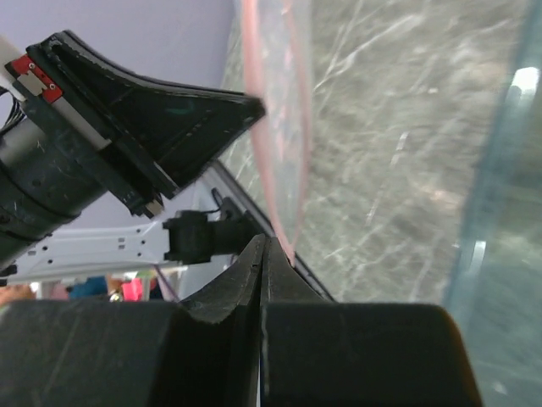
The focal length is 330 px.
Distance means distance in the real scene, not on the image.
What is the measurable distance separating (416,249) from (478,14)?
200mm

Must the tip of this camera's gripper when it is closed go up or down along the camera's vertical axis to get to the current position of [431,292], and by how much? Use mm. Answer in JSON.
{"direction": "down", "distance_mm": 62}

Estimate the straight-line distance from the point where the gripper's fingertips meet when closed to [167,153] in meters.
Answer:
0.092

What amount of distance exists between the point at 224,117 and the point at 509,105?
0.677 feet

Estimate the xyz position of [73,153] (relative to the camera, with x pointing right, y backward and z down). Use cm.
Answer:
(-10.0, -16.1, -2.4)

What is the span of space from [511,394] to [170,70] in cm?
73.0

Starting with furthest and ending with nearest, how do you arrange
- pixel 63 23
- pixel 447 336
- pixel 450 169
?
1. pixel 63 23
2. pixel 450 169
3. pixel 447 336

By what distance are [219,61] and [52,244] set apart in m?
0.498

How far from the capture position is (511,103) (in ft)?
0.788

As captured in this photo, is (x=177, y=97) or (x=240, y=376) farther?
(x=177, y=97)

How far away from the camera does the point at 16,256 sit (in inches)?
7.43

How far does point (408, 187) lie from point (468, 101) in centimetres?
8.9

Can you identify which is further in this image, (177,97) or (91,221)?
(91,221)

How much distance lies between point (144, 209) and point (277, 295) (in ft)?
0.421

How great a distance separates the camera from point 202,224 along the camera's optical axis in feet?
1.783

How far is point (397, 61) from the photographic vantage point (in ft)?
1.068

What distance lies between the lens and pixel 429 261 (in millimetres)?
297

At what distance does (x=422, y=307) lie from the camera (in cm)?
3.4

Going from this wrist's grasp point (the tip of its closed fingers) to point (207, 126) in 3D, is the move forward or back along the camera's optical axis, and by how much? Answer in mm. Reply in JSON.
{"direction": "forward", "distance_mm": 57}

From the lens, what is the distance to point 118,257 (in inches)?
18.68

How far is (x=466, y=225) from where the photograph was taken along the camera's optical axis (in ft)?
0.882

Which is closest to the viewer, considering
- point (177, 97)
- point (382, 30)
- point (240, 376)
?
point (240, 376)

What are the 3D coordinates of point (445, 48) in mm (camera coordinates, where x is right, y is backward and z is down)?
(145, -283, -131)

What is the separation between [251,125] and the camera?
0.722 feet

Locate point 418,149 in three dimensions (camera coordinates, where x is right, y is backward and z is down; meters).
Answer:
(0.131, -0.306, -0.048)

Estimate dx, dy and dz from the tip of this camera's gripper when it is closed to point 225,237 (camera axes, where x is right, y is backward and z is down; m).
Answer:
(-0.084, -0.425, 0.044)

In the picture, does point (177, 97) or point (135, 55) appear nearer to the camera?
point (177, 97)
